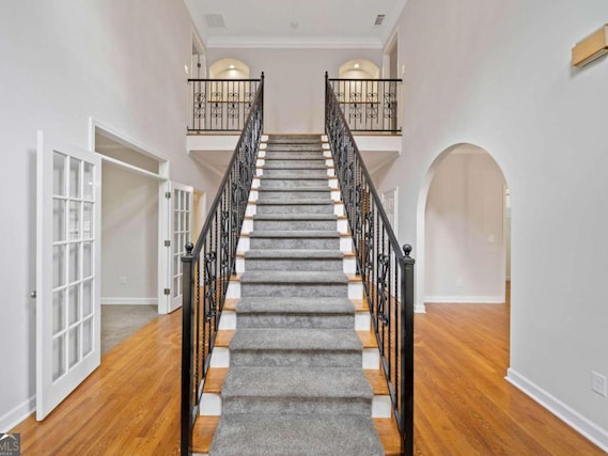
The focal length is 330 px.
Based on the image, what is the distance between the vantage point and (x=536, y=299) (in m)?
2.61

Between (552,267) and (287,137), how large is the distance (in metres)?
4.53

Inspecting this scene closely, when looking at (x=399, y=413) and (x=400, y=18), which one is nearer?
(x=399, y=413)

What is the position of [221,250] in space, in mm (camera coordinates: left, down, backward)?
(652, 177, -2598)

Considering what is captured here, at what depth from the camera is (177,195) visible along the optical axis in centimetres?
493

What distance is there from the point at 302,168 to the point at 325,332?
109 inches

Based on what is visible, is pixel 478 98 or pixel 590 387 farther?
pixel 478 98

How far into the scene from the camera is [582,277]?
2.19 m

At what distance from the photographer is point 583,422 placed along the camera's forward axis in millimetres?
2133

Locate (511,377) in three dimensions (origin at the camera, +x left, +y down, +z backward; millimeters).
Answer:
(-1722, 1246, -2820)

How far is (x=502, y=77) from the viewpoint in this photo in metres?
2.99

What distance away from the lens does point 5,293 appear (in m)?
2.02

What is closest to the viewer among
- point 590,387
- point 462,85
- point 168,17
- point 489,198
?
point 590,387

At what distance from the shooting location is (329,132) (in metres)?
5.59

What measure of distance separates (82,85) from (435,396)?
377 centimetres

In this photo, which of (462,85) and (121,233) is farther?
(121,233)

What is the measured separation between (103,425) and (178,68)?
5.01 m

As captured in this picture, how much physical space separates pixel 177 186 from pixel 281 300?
10.0ft

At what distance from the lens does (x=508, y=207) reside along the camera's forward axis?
26.5 ft

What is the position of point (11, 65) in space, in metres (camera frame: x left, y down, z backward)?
(1.83, -1.01, -2.01)

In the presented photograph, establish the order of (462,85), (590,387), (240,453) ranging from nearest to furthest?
(240,453) < (590,387) < (462,85)

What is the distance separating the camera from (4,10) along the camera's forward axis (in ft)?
6.43

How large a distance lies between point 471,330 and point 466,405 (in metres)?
1.99
